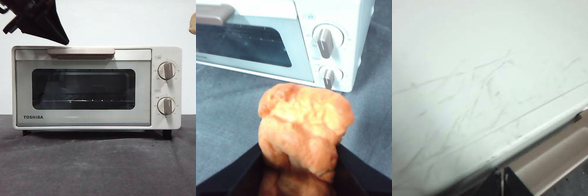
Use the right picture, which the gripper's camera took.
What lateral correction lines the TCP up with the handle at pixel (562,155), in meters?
0.035 m right
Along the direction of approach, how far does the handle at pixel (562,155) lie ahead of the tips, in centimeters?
about 3.6 cm
